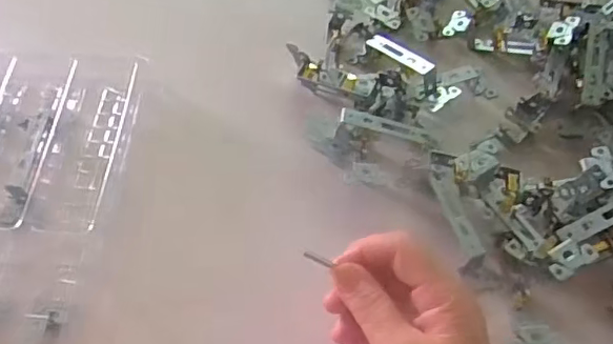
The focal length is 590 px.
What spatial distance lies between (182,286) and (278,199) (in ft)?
0.32

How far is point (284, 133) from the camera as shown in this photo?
19.43 inches

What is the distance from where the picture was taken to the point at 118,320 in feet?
1.31

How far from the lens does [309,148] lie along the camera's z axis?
1.573ft

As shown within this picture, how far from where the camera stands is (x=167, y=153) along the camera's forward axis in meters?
0.48

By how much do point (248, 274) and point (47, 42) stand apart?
319mm

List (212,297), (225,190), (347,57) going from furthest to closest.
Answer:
(347,57) > (225,190) > (212,297)

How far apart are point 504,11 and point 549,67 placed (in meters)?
0.09

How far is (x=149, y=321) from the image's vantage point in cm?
40.0

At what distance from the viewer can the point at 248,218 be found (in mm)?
446

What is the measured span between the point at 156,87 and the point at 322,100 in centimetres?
14.9

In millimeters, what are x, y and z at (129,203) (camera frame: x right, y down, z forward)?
(-137, 25, 454)

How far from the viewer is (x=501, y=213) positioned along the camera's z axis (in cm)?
41.5

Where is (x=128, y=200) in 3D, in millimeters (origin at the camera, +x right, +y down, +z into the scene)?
(-139, 22, 455)

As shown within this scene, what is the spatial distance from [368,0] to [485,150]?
19.6 centimetres

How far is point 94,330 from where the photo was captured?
1.291ft

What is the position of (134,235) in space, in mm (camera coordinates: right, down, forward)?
(-129, 47, 438)

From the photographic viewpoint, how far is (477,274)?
16.44 inches

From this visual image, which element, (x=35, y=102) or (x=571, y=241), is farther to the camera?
(x=35, y=102)

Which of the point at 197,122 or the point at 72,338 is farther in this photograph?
the point at 197,122

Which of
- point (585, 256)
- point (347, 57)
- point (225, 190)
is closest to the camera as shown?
point (585, 256)

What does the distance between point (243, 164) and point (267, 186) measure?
3.3cm
